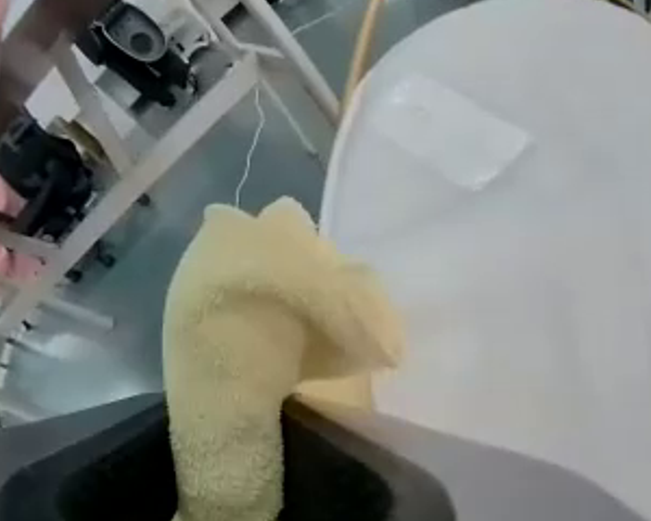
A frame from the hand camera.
**Question:** Which is the closer of the two, the point at (422, 116) or the cloth located at (246, 378)? Return JSON.
**Answer:** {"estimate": "cloth located at (246, 378)"}

**Question:** Which is the closer of the two, the point at (333, 287) or the point at (94, 263)? Return JSON.
**Answer:** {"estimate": "point at (333, 287)"}

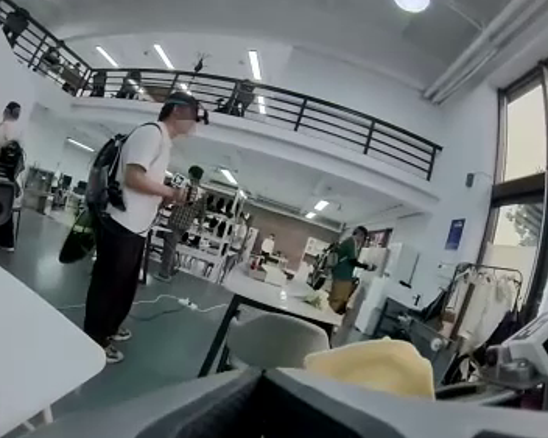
**Question:** Which is the closer of the two, the cloth located at (371, 363) or the point at (209, 136)? Return JSON.
**Answer:** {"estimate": "cloth located at (371, 363)"}

**Question:** Which is the closer of the two, the point at (78, 284) or the point at (388, 254)? Return JSON.
**Answer:** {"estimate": "point at (78, 284)"}

